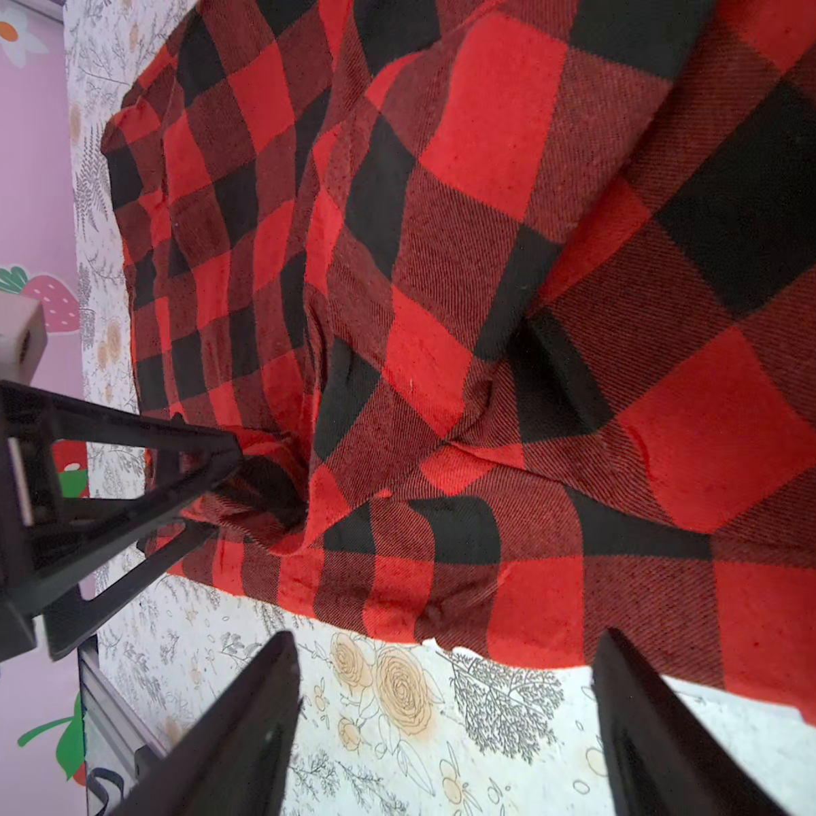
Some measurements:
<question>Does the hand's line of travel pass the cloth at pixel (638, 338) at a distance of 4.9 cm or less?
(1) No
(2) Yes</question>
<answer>1</answer>
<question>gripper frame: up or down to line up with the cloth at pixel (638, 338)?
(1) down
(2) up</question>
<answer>2</answer>
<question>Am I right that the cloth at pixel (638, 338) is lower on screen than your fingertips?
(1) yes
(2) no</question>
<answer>2</answer>
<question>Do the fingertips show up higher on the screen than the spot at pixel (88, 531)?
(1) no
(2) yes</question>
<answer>1</answer>
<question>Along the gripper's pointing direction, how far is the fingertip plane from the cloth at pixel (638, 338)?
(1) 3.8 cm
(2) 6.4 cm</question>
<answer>2</answer>
